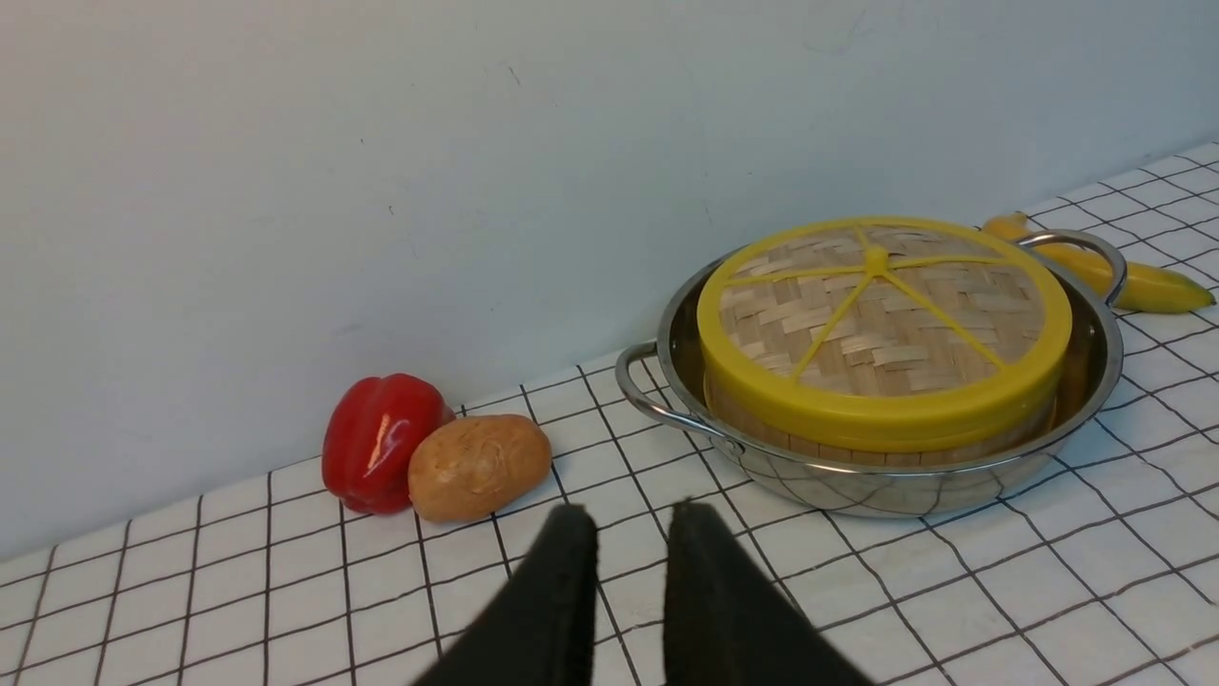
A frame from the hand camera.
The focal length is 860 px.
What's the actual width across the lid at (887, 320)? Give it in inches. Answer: 8.0 inches
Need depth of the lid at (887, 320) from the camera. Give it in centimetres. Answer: 49.2 centimetres
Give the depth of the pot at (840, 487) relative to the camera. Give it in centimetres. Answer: 46.0 centimetres
